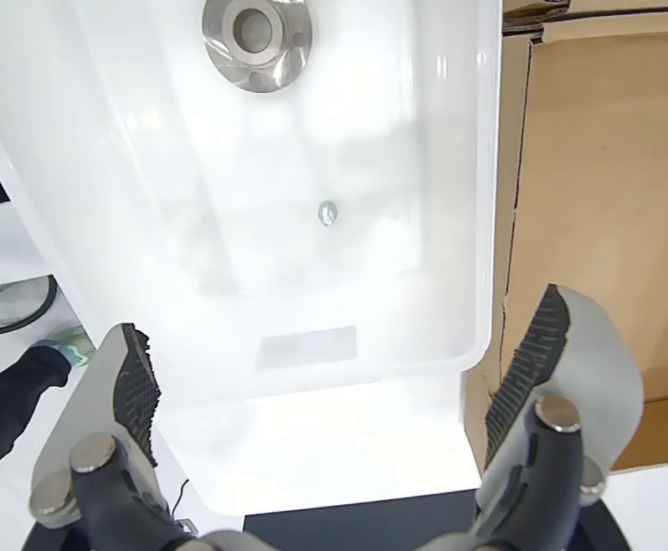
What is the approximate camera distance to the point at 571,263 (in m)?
0.287

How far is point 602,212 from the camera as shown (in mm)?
268

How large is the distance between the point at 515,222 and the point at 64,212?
0.959 ft

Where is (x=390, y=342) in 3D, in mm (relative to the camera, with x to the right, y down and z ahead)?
(41, 55, 320)

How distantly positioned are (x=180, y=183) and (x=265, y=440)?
0.249 m

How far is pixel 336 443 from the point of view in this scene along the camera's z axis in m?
0.381

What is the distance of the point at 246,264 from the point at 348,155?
0.335ft

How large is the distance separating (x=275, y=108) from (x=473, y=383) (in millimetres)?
249

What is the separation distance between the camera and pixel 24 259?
681 millimetres

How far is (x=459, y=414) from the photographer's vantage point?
362 mm

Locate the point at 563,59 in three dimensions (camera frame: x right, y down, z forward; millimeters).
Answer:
(127, -121, 223)

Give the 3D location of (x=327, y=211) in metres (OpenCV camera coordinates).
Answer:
(-0.007, -0.040, 0.265)

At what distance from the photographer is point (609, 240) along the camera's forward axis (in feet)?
0.916

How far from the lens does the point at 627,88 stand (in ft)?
0.754

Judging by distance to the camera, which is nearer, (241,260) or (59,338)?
(241,260)

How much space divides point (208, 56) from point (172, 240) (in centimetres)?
11.6

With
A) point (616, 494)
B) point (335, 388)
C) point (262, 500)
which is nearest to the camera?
point (335, 388)

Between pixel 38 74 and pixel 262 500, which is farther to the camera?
pixel 262 500

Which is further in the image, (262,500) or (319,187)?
(262,500)

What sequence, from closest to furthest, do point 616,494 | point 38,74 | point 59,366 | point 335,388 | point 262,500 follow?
point 38,74 → point 335,388 → point 262,500 → point 59,366 → point 616,494

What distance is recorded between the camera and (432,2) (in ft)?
0.688

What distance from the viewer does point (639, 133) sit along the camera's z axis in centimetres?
24.3

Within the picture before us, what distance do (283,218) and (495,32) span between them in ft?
0.526
